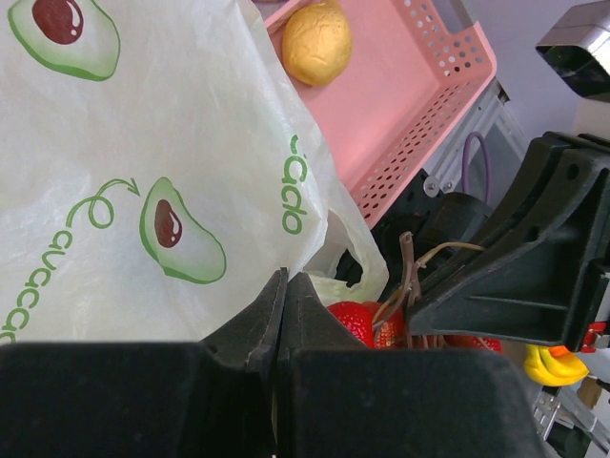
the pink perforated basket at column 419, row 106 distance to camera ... 502 millimeters
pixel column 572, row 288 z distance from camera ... 179 millimeters
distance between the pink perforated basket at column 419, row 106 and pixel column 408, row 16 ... 111 millimeters
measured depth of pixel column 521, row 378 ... 651 millimeters
